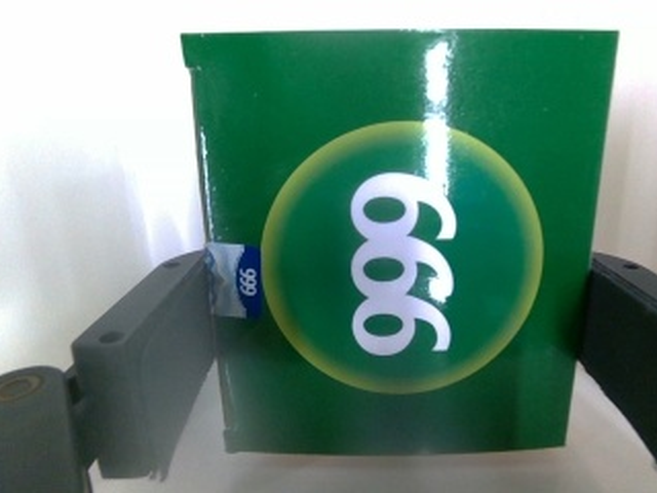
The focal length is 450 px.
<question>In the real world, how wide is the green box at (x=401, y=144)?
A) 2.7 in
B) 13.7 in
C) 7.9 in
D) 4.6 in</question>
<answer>A</answer>
